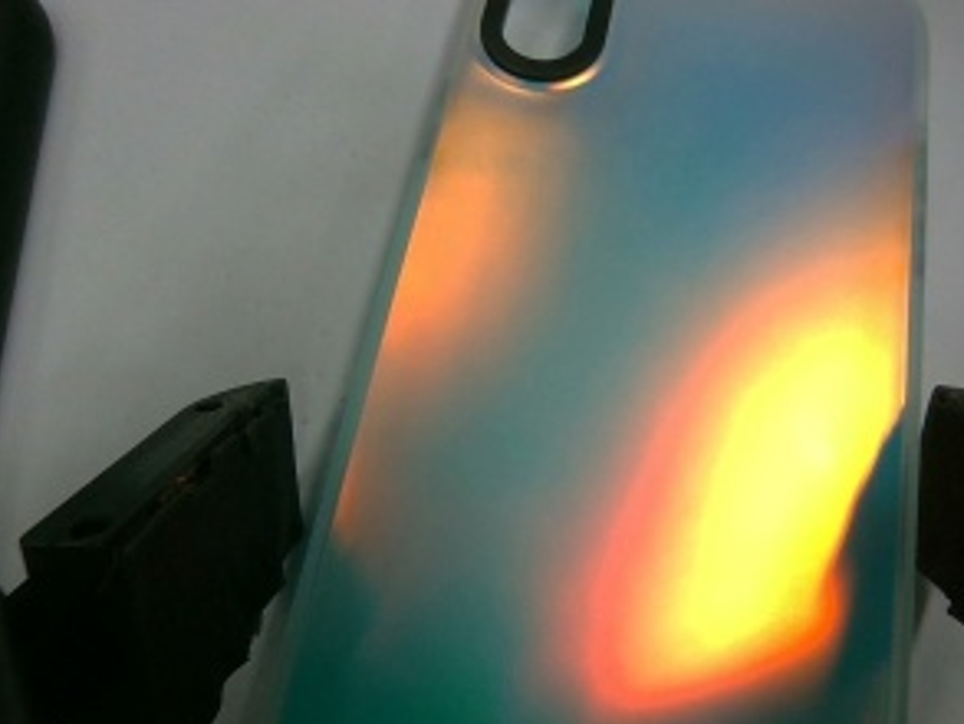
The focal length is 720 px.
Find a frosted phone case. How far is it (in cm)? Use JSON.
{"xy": [600, 600], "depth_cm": 8.3}
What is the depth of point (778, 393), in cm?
9.2
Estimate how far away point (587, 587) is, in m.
0.083
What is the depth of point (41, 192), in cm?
11.2
